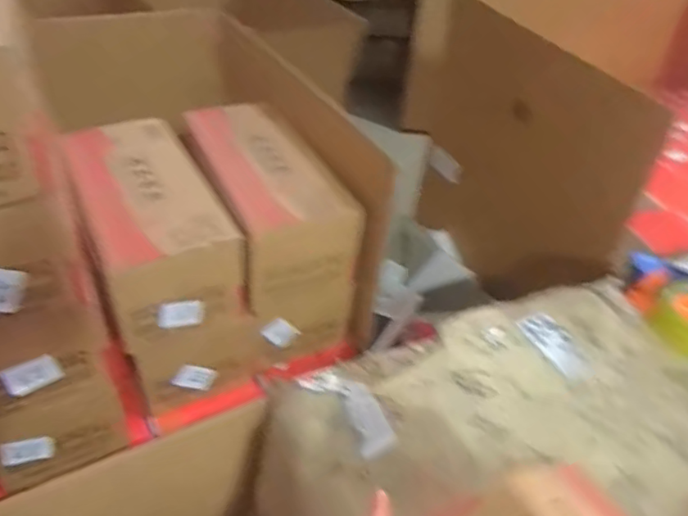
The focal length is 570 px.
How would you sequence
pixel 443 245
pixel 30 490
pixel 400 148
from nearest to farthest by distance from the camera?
1. pixel 30 490
2. pixel 443 245
3. pixel 400 148

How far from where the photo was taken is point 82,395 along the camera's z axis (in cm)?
55.2

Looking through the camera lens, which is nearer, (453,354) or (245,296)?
(245,296)

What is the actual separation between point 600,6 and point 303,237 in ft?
6.378

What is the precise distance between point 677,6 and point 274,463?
6.476 ft

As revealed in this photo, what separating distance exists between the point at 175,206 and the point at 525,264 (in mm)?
778

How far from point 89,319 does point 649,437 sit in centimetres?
58.3

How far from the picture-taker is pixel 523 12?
214.8cm

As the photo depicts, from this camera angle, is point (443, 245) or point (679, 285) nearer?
point (679, 285)

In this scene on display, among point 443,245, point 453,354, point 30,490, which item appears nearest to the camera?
point 30,490

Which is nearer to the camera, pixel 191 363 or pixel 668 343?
pixel 191 363

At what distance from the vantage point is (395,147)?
206.4cm

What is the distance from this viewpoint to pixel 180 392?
2.169ft

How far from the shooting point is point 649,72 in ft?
6.008

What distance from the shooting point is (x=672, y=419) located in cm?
63.7

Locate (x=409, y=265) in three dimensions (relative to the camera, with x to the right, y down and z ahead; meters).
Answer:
(0.151, 0.018, 1.307)

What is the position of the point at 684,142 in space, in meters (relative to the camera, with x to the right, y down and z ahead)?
(0.858, -0.292, 1.438)

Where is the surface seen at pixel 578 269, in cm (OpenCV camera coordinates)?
(42.4, 2.1, 103.1)

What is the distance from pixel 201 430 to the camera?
640mm

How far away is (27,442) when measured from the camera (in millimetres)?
556

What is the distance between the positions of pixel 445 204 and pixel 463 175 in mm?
79

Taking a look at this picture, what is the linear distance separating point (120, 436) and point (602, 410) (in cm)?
53.2

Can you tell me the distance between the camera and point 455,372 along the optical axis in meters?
0.666
